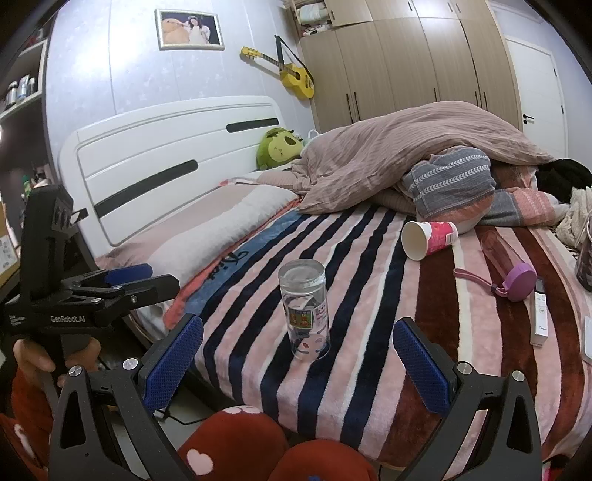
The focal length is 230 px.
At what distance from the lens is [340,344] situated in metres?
0.316

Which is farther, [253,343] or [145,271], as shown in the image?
[253,343]

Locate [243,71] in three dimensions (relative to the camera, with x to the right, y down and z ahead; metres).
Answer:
(-0.369, -1.300, 1.220)

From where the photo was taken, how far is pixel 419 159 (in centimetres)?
53.7

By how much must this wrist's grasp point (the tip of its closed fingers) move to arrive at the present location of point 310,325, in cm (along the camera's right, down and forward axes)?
(1.9, 5.5, 14.7)

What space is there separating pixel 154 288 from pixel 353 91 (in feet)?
7.583

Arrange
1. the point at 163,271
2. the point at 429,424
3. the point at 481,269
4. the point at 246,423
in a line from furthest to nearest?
the point at 163,271, the point at 481,269, the point at 246,423, the point at 429,424

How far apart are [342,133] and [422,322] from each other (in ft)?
2.638

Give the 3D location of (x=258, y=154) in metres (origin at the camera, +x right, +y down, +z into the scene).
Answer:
(-0.221, -0.584, 1.265)

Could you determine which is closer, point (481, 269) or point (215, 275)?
point (481, 269)

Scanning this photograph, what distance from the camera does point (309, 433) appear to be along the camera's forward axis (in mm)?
266

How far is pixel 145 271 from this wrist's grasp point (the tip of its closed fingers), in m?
0.195

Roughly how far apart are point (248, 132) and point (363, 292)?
1212 millimetres

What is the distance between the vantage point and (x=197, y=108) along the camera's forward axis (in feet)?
2.973

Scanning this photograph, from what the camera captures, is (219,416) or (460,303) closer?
(219,416)

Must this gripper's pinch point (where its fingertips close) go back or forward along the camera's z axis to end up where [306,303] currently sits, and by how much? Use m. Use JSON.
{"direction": "forward", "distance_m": 0.133}

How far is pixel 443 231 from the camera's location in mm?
403

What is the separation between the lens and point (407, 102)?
152.7cm

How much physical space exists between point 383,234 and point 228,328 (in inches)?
16.72

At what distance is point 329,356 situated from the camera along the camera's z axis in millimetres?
302

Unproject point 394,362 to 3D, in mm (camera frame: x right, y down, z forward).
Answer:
(134, 148, 261)

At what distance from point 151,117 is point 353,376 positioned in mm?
1121

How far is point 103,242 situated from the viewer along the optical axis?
2.004 feet

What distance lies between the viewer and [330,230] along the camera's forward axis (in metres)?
0.635

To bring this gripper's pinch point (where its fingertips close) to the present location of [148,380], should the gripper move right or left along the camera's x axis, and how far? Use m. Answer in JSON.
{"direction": "left", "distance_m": 0.058}

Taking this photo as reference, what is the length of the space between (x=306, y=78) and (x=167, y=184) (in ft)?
5.829

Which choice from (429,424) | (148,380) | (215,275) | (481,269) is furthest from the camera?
(215,275)
